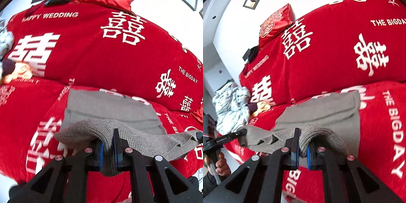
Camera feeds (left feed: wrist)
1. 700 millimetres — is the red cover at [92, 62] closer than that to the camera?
Yes.
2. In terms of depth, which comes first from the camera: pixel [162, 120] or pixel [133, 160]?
Pixel [133, 160].
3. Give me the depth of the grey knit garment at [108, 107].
Approx. 402 millimetres.
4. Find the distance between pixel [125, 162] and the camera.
Approx. 67 millimetres.
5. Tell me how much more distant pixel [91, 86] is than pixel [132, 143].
Approx. 430 millimetres.
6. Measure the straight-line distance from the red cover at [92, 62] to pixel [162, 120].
Approx. 482 millimetres.
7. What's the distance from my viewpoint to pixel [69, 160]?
Approx. 68 millimetres.
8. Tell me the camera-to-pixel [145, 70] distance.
Approx. 492 millimetres.
